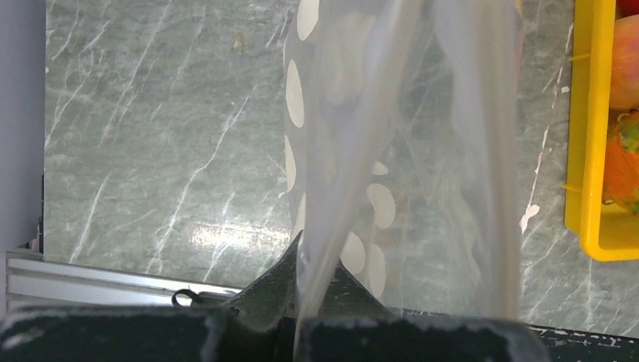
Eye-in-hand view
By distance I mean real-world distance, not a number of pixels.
Q1. Give an estimate of the distance between the point at (51, 64) and the point at (258, 298).
A1. 0.422 meters

Q2. Depth to the point at (199, 247), please.
A2. 0.422 meters

Q3. I want to know how far the point at (266, 181) is from the camera.
A3. 0.409 meters

Q4. Depth-wise, the point at (613, 341) or the point at (258, 298): which comes first?
A4. the point at (258, 298)

Q5. How far off is the point at (203, 66) from the point at (199, 247)?
A5. 0.186 meters

Q6. what depth is the point at (203, 66) at
A6. 0.393 meters

Q7. Depth of the point at (51, 64) from the viewer?
A7. 0.396 meters

